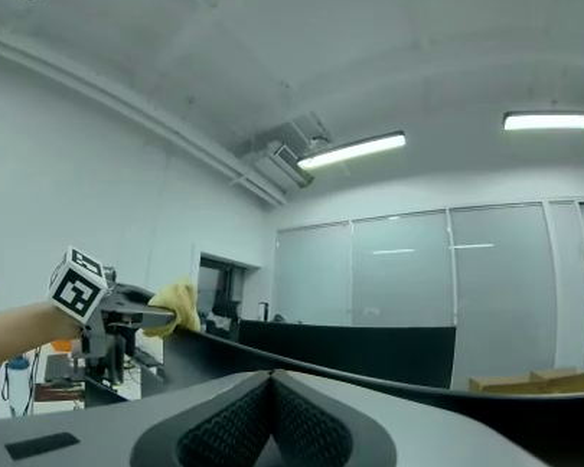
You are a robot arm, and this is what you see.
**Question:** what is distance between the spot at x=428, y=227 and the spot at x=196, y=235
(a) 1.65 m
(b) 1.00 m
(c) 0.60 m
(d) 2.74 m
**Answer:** d

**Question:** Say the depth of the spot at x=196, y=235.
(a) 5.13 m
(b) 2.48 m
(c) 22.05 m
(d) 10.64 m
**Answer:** b

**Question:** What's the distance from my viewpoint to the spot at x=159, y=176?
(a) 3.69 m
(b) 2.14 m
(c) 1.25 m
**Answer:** b

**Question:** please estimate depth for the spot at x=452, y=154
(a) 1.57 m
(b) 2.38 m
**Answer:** b

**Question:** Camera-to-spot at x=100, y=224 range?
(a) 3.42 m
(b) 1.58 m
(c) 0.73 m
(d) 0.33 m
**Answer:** b

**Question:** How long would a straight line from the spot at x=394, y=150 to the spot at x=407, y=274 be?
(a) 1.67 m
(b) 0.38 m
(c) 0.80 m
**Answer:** a

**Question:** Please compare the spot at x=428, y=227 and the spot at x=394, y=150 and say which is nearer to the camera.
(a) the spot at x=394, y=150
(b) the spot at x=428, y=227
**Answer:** b

